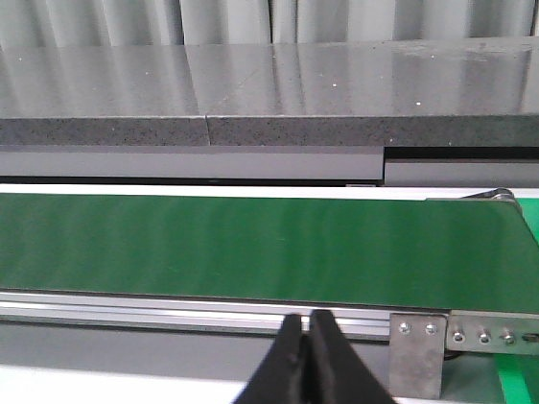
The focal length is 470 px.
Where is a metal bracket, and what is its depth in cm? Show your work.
Pixel: (416, 333)
Endpoints: (389, 353), (443, 357)
Size in pixels = sqrt((443 - 389)^2 + (357 - 353)^2) = 54 px
Real size ≈ 3.3 cm
Depth = focal length * real size / size in pixels = 470 * 3.3 / 54 = 28.7 cm
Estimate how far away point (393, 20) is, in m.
1.11
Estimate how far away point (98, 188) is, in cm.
62.5
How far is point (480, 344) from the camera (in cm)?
28.6
